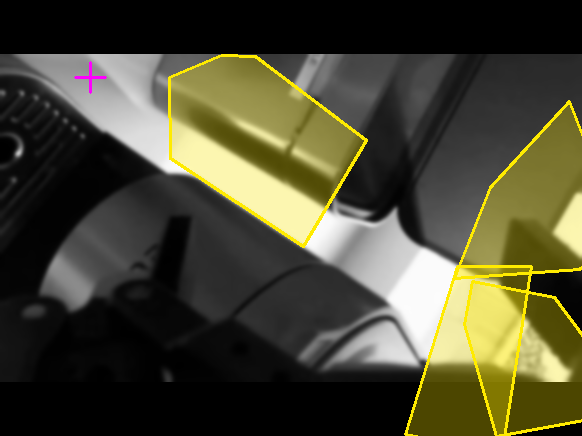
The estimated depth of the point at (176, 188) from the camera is 270 mm.
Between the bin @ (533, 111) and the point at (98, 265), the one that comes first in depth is the point at (98, 265).
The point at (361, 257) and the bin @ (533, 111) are 620 mm apart.
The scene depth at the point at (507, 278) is 165 mm.
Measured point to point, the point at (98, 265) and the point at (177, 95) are 284 mm apart.
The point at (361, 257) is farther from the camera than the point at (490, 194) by 587 mm.
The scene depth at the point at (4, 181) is 401 mm.
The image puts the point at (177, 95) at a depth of 494 mm.
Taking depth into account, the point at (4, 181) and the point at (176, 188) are 202 mm apart.
